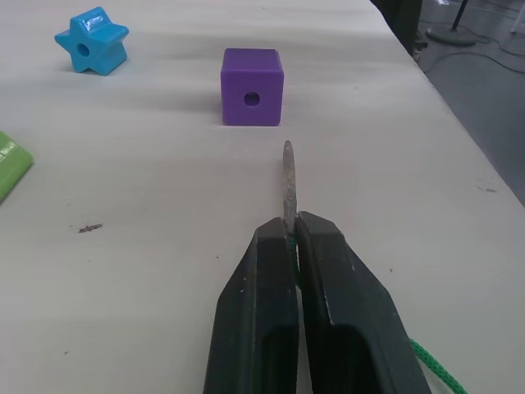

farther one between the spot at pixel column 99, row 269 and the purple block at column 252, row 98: the purple block at column 252, row 98
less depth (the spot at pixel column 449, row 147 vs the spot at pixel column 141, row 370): the spot at pixel column 141, row 370
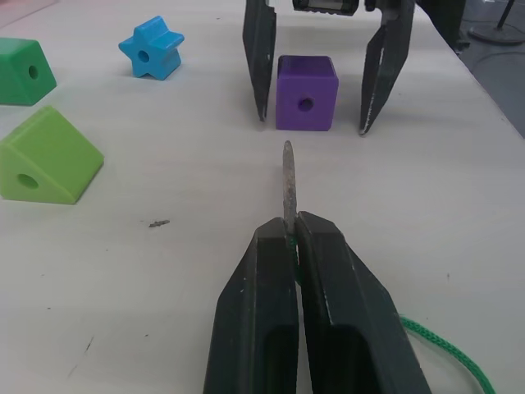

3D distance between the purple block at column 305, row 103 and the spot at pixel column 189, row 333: 11.9 centimeters
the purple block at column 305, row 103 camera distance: 16.3 centimeters
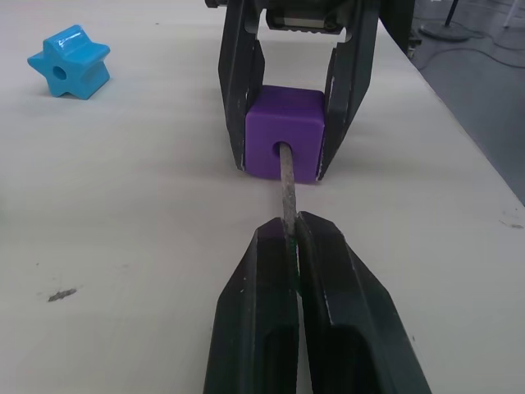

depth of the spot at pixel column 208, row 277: 10.0 centimeters
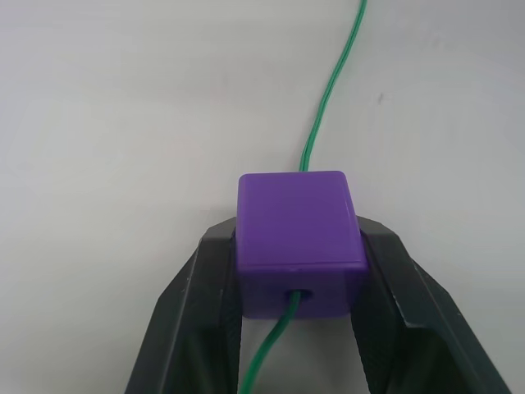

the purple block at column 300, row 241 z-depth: 7.2 centimeters
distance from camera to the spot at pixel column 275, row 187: 8.2 centimeters
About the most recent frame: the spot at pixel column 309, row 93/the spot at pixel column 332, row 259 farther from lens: the spot at pixel column 309, row 93
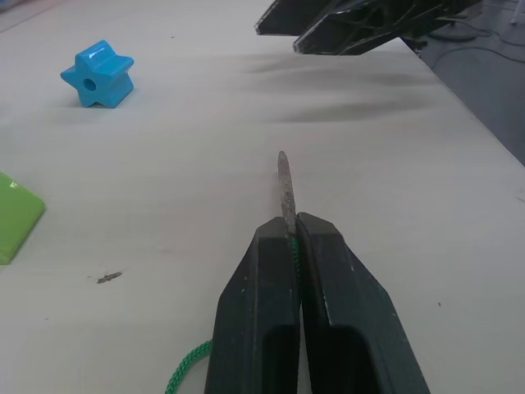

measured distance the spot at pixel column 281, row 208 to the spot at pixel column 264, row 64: 15.5 centimeters
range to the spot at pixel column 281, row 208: 12.5 centimeters
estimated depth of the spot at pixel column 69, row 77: 18.6 centimeters
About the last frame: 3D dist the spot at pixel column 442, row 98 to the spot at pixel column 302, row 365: 17.9 centimeters
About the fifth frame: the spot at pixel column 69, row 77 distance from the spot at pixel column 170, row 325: 16.5 centimeters
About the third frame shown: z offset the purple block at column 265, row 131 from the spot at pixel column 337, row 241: 4.4 centimeters
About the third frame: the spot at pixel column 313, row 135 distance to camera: 11.9 centimeters
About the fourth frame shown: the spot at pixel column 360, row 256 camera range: 6.9 centimeters
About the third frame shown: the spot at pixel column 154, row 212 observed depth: 12.0 centimeters
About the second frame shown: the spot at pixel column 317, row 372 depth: 6.7 centimeters
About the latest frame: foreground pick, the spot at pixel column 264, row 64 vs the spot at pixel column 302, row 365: the spot at pixel column 302, row 365
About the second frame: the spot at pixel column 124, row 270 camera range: 10.8 centimeters
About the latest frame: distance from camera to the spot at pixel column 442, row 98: 19.0 centimeters
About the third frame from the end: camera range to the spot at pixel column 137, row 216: 11.8 centimeters
